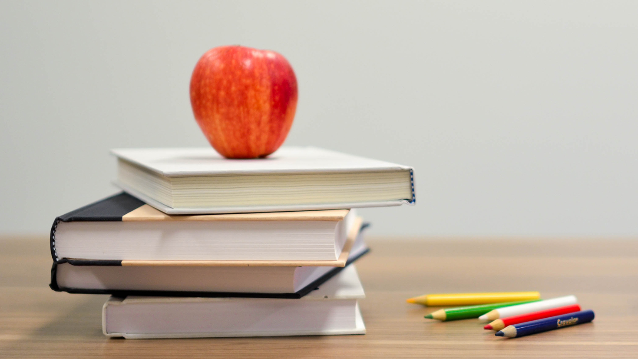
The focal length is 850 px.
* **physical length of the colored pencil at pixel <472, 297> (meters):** 0.087
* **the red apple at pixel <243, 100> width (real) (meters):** 0.078
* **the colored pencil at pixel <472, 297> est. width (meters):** 0.008
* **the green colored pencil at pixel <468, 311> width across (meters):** 0.007
